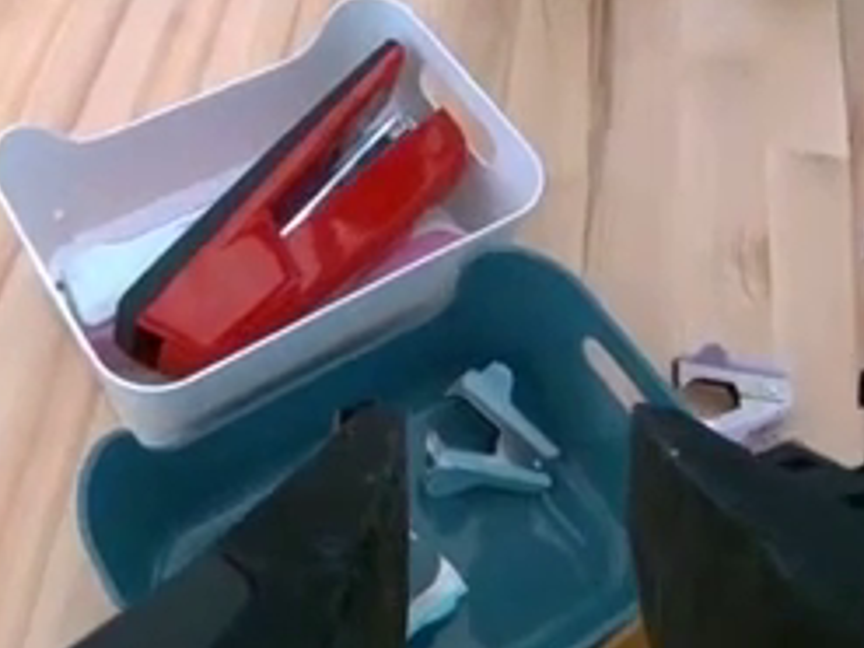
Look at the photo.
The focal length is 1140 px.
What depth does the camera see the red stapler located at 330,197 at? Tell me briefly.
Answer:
46.4 cm or so.
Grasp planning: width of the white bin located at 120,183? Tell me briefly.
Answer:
roughly 19.9 cm
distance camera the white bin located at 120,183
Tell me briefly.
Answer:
Looks like 49.4 cm.
